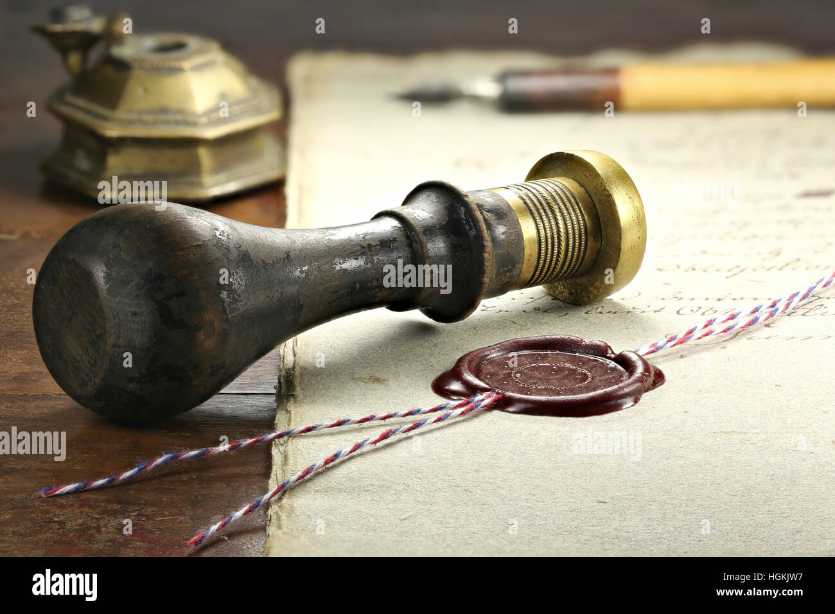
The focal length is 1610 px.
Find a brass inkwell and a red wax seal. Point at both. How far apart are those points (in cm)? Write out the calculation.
Brass inkwell: at (158, 114), depth ≈ 32.5 cm
Red wax seal: at (552, 377), depth ≈ 24.4 cm
Difference across the image ≈ 8.8 cm
Depth difference = 32.5 - 24.4 = 8.1 cm
Straight-line distance = sqrt(difference across the image^2 + depth difference^2) = sqrt(8.8^2 + 8.1^2) = 12.0 cm
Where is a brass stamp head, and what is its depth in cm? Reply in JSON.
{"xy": [581, 225], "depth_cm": 26.2}
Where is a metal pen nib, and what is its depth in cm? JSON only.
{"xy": [454, 90], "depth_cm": 42.1}
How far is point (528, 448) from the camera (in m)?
0.227
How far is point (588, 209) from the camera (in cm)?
26.5
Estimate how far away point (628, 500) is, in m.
0.215
